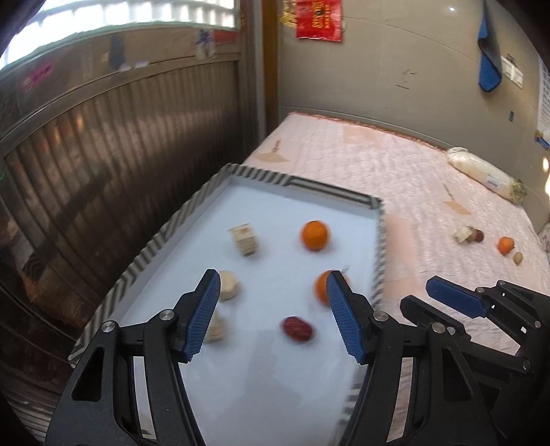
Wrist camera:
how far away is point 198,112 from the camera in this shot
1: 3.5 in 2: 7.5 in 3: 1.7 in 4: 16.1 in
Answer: 4: 16.1 in
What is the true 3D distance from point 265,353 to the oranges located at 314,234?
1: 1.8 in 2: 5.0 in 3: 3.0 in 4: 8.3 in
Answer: 2: 5.0 in
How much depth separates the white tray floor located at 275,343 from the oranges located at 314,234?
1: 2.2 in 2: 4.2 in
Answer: 1: 2.2 in
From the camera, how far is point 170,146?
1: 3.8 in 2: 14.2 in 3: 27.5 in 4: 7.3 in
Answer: 2: 14.2 in
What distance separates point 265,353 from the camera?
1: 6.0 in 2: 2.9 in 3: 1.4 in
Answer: 1: 6.0 in
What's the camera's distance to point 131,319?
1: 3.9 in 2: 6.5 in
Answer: 2: 6.5 in
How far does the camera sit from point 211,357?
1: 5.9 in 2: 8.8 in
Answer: 1: 5.9 in
